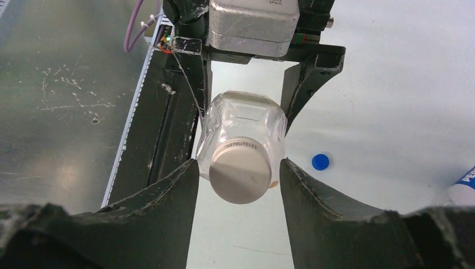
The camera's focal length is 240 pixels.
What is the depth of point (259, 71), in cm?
51.4
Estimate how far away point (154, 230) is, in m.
0.076
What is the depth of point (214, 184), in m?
0.151
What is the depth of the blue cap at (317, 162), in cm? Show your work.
Actual span ≈ 3.3 cm
Edge pixels: (311, 162), (329, 162)
Span in the image = 329 - 311 = 18 px
Distance = focal length * actual span / span in the image = 240 * 3.3 / 18 = 44.0 cm
